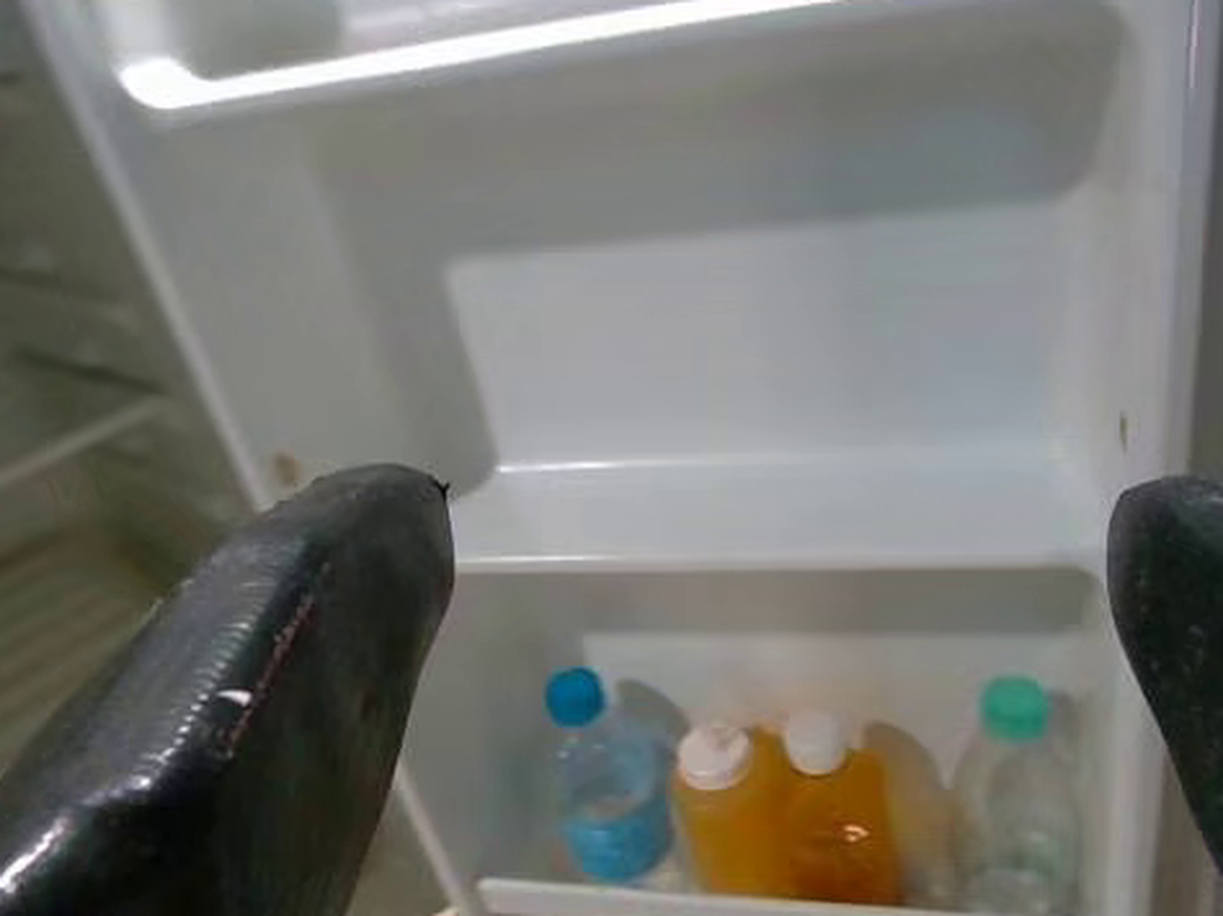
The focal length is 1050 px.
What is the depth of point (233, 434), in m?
0.41
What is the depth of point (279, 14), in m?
0.36
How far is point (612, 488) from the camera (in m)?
0.49
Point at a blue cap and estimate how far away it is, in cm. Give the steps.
Pixel: (1012, 703)
Opposite edges: (981, 709), (1048, 709)
Span in pixels = 1048 - 981 = 67 px
True span ~ 3.1 cm
Depth = focal length * true span / span in pixels = 1050 * 3.1 / 67 = 48.6 cm
